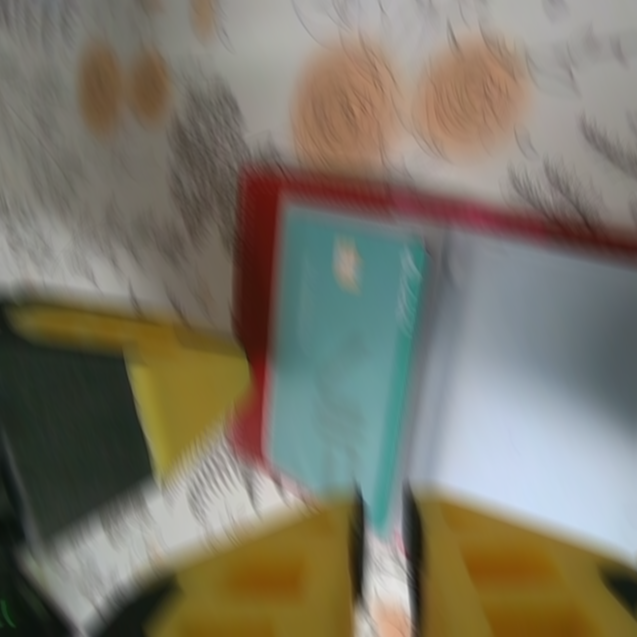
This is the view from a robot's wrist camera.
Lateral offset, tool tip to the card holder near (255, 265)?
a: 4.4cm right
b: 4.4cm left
b: 4.4cm left
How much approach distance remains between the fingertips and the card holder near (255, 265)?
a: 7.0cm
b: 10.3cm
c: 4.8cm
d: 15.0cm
b: 10.3cm
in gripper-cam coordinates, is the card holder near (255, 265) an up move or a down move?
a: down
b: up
b: up
